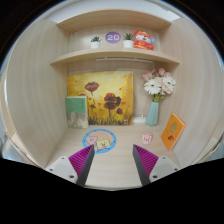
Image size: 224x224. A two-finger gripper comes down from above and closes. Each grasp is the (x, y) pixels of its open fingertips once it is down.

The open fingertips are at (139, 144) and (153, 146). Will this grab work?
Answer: No

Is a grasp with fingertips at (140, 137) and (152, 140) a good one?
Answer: Yes

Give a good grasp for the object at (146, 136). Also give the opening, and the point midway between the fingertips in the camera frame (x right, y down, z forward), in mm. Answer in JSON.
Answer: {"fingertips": [[140, 138], [152, 140]], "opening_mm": 85, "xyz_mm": [220, 177, 513]}

